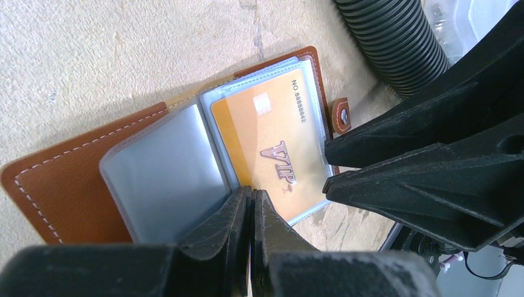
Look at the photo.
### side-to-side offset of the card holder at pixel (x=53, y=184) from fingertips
7.2cm to the left, approximately.

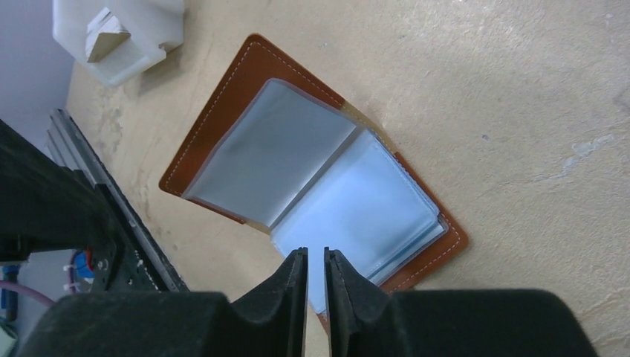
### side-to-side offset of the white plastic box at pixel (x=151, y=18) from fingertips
15.2cm to the left, approximately.

